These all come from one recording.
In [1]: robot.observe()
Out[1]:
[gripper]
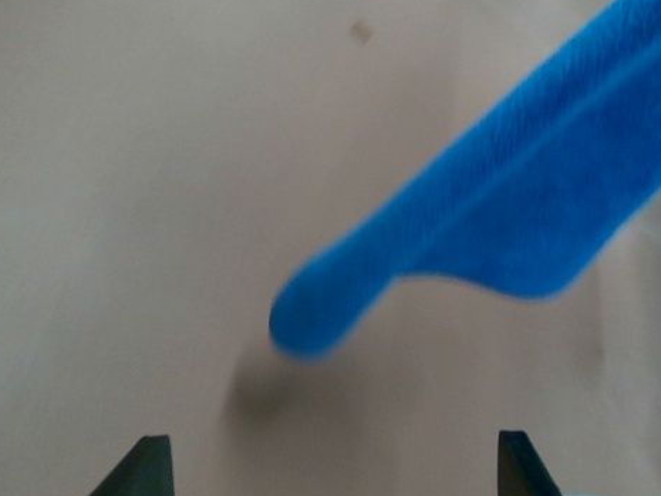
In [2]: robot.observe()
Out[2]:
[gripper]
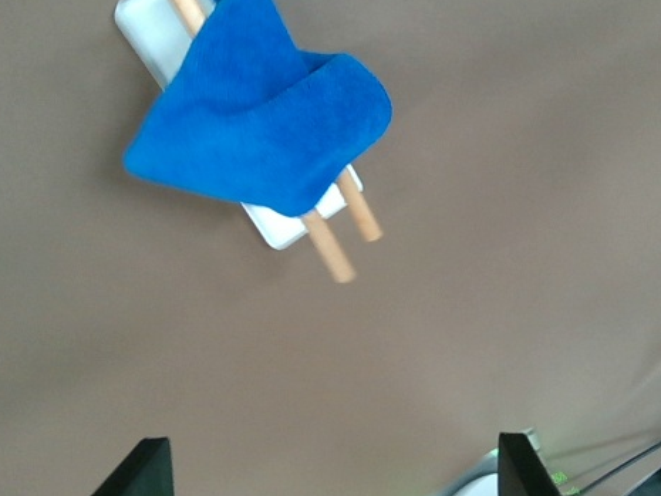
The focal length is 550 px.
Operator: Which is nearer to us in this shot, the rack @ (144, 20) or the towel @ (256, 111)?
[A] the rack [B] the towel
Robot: B
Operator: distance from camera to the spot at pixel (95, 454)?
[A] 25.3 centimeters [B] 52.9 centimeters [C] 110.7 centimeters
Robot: B
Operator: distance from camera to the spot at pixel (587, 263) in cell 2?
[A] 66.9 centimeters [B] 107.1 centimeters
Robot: A
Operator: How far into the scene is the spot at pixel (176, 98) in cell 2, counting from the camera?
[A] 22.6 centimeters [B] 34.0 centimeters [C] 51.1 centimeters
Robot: B
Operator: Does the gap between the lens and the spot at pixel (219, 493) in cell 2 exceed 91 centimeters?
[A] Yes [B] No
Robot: B
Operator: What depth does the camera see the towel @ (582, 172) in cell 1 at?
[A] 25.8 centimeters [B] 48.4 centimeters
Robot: A
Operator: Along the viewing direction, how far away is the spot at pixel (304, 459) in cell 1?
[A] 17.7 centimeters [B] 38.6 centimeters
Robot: B
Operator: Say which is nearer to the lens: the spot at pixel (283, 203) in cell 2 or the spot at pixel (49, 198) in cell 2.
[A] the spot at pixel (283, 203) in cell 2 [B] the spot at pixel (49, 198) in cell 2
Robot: A
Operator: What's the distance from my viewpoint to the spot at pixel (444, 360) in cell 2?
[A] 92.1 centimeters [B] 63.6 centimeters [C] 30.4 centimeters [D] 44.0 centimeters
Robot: B
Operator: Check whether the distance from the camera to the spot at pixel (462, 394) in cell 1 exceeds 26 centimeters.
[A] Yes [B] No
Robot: A
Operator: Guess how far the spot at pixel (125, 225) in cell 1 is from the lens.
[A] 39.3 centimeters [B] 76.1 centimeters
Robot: A
